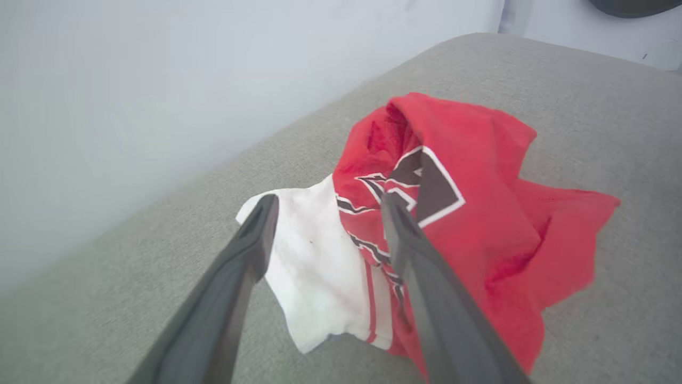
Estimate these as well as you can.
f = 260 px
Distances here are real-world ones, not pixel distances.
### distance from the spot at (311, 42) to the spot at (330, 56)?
~47 mm

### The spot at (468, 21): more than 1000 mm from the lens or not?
no

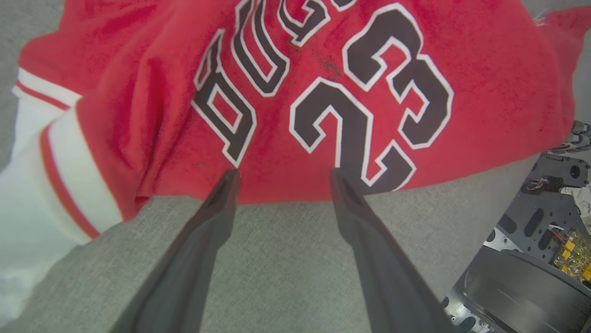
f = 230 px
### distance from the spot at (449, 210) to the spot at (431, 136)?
~59 mm

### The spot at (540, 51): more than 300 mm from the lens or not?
no

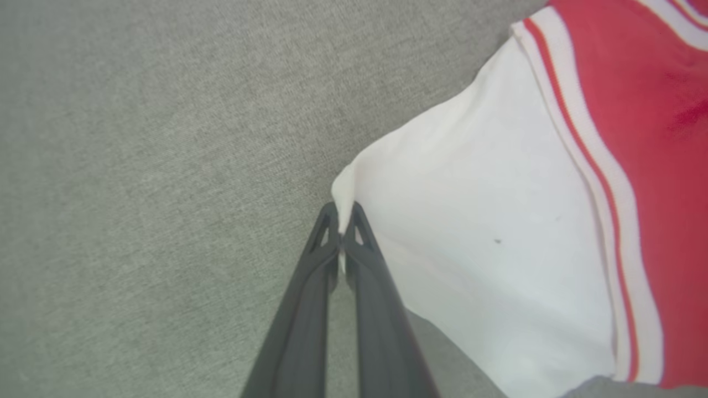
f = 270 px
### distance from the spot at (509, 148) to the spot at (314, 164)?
~87 mm

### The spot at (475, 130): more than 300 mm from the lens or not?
no

